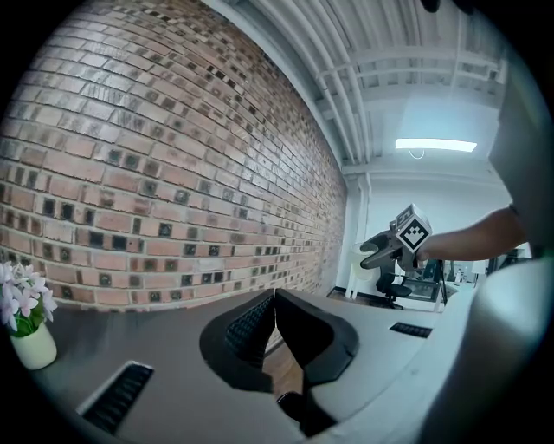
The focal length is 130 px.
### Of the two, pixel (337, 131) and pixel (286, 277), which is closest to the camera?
pixel (286, 277)

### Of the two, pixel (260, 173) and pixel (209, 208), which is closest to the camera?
pixel (209, 208)

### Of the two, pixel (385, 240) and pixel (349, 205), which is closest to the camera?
pixel (385, 240)

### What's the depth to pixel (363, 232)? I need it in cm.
229.3 cm

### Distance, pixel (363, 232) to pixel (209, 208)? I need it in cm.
271.0 cm

